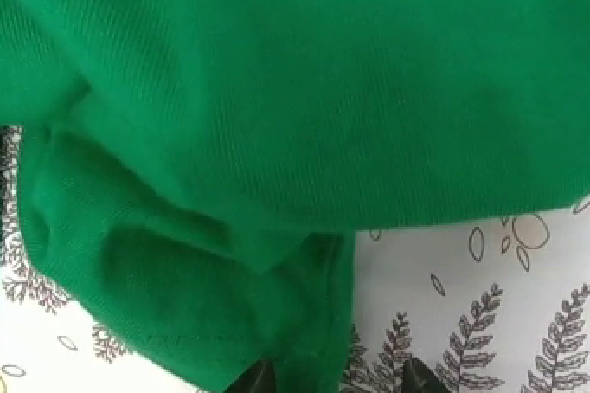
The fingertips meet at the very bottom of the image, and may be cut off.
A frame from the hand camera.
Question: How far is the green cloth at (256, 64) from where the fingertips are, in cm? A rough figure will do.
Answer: 8 cm

